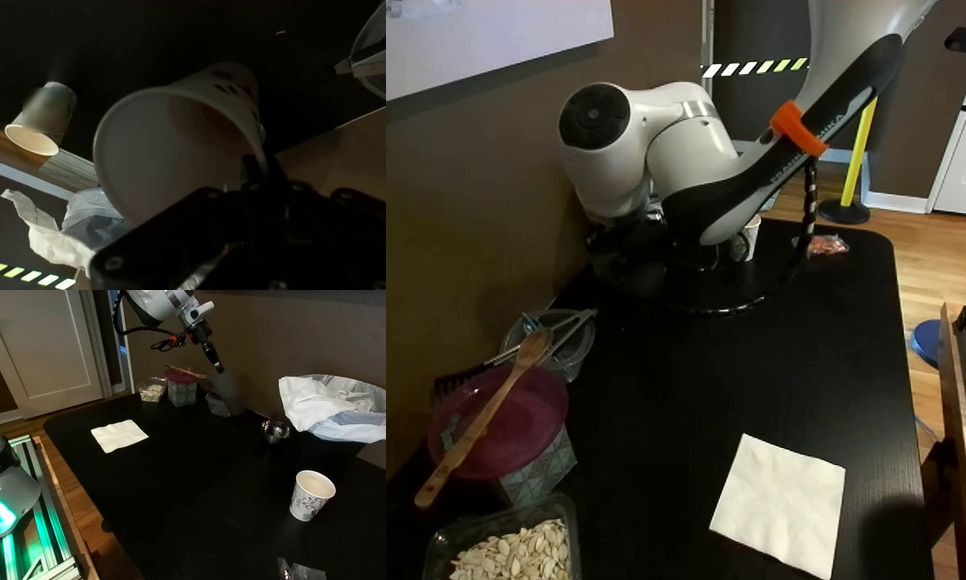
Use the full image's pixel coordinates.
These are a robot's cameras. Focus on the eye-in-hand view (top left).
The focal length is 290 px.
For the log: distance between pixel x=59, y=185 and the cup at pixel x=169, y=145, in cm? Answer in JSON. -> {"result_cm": 327.8}
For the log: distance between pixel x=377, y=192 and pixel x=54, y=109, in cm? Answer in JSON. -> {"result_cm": 51.5}
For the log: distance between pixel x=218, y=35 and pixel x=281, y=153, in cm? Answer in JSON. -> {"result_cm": 29.3}
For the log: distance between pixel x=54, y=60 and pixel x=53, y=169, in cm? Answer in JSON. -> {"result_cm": 285.5}
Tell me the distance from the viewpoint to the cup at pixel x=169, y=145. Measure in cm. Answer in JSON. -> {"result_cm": 23.3}
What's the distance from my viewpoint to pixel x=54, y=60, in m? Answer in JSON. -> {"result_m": 0.498}
